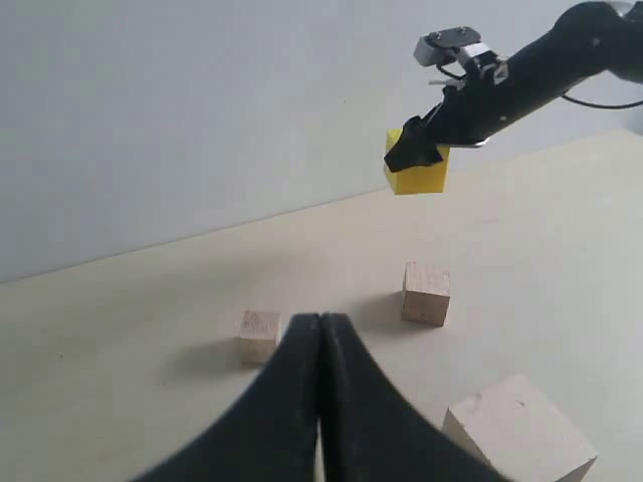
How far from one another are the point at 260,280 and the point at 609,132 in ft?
2.55

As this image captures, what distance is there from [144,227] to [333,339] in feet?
1.98

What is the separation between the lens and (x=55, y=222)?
60.2 cm

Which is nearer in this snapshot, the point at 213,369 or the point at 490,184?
the point at 213,369

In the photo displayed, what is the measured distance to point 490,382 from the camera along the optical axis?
51.1cm

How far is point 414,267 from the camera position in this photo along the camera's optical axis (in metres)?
0.58

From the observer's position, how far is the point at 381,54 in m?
0.66

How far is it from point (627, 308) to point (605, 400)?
15.1 cm

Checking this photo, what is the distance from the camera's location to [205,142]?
0.62 metres

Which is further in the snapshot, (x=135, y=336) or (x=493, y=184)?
(x=493, y=184)

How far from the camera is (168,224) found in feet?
2.20

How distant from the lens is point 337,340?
0.10 metres

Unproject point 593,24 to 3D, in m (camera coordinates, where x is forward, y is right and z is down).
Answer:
(0.407, 0.223, -0.158)

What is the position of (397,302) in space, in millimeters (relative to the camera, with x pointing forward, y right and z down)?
(600, 94, 102)

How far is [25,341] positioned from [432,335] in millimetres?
447

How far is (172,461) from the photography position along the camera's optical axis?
0.203 ft

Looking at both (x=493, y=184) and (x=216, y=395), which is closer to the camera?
(x=216, y=395)

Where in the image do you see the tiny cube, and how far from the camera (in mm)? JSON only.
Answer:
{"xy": [258, 335], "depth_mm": 504}
